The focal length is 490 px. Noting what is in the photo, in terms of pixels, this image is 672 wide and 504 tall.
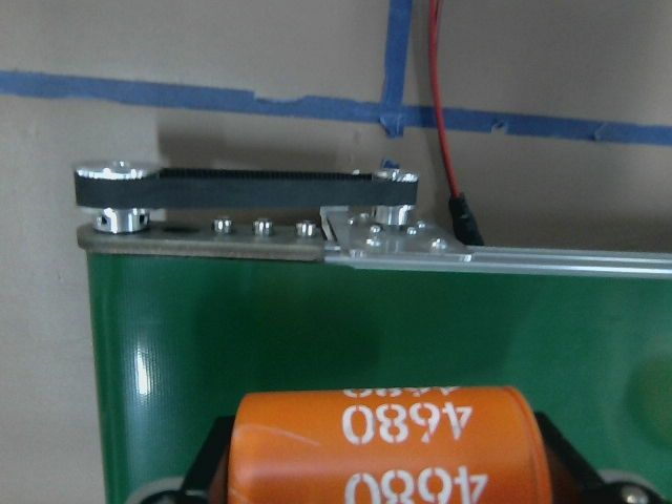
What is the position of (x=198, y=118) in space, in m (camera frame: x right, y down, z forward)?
(-0.062, -0.060, 0.215)

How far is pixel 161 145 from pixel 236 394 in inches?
4.53

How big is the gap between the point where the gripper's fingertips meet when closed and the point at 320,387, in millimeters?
30

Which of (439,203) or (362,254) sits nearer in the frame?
(362,254)

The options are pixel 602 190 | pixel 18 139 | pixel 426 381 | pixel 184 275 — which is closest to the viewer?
pixel 184 275

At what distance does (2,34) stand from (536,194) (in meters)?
0.248

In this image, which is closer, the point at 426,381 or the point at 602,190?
the point at 426,381

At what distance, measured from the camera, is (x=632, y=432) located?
0.207m

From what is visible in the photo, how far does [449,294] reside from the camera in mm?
177

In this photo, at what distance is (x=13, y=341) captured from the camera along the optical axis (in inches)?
9.30

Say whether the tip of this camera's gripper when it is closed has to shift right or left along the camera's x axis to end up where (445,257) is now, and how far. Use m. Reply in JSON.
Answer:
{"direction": "right", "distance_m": 0.026}

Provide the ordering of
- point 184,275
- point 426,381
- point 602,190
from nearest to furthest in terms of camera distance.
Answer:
1. point 184,275
2. point 426,381
3. point 602,190

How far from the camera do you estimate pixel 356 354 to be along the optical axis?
179 millimetres

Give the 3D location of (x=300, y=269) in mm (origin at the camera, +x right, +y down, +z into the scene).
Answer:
(-13, 5, 167)

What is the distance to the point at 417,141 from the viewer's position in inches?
9.06

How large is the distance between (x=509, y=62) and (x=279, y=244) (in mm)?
143

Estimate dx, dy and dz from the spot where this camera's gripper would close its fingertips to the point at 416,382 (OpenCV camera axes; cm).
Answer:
(1.7, -0.8, 2.6)

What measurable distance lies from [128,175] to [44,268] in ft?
0.347

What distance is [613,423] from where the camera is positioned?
0.671 ft

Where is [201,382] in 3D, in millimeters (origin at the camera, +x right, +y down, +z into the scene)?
(-50, 46, 175)

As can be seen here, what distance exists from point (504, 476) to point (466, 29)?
0.612ft

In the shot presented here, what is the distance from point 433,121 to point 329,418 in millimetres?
155

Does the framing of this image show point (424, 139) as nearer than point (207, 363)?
No

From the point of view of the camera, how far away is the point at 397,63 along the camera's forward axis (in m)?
0.218

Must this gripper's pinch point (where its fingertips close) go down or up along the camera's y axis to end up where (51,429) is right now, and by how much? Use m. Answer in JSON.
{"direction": "down", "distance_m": 0.034}

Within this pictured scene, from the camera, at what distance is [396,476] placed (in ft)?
0.364

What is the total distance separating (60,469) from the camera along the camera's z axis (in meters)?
0.261
